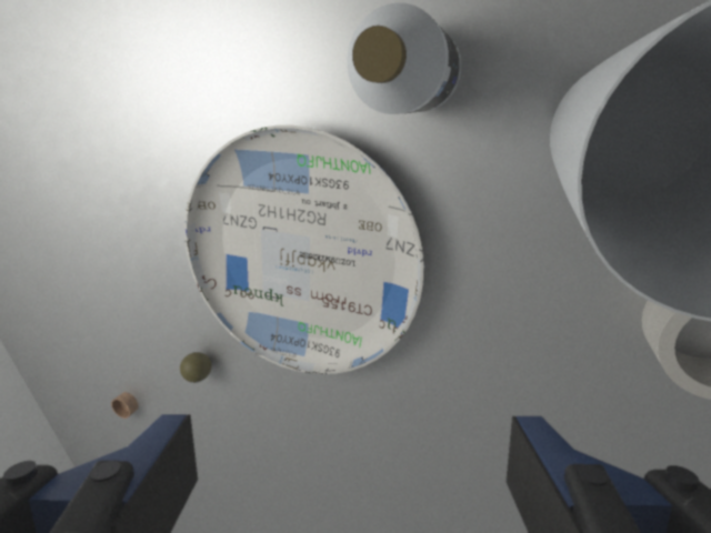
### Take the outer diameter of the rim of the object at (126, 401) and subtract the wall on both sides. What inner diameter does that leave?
32 millimetres

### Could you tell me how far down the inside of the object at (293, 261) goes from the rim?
24 millimetres

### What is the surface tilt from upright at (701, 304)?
0°

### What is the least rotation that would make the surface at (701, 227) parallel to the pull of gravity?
2°

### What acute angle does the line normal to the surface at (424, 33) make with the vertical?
54°

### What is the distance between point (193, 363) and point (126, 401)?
191 millimetres

